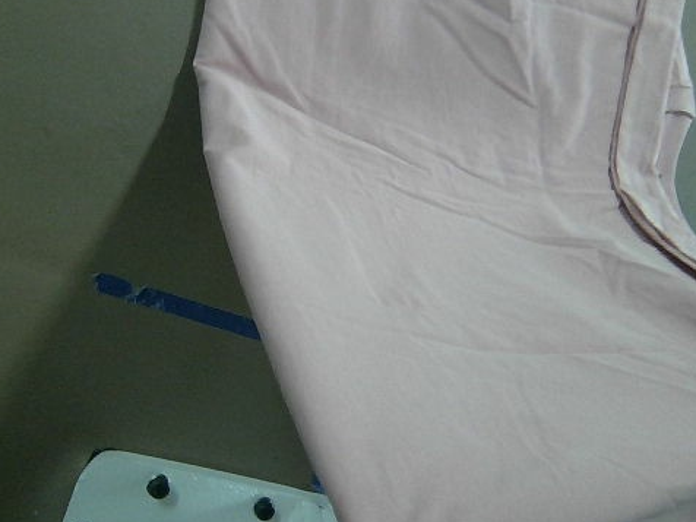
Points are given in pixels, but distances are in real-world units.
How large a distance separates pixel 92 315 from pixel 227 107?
0.414 ft

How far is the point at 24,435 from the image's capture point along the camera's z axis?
13.31 inches

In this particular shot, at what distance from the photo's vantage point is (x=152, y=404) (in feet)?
1.182

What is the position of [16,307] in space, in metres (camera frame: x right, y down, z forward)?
(-0.163, 0.023, 0.331)

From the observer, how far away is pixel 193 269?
36.1 centimetres

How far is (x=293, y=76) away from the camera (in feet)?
1.195

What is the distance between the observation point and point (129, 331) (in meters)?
0.352

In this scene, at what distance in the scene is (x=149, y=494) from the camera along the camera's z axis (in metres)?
0.347

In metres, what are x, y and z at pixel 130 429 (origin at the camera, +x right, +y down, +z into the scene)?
(-0.115, 0.089, 0.357)

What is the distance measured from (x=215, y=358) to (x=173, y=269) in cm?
5.4

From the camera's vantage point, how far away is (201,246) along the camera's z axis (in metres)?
0.361

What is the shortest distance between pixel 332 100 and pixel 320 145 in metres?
0.028

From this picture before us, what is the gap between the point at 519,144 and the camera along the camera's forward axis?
42.1 cm

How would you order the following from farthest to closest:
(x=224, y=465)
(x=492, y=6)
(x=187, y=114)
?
(x=492, y=6), (x=224, y=465), (x=187, y=114)

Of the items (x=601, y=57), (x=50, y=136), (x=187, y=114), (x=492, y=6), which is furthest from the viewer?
(x=601, y=57)

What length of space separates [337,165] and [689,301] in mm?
223

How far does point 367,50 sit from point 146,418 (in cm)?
23.6

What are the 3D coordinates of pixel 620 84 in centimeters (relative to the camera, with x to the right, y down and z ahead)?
(18.0, -11.7, 45.5)

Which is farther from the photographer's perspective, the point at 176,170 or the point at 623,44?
the point at 623,44

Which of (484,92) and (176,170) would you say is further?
(484,92)

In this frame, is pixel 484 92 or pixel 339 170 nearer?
pixel 339 170

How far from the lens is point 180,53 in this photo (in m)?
0.349

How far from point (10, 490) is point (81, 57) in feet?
0.720
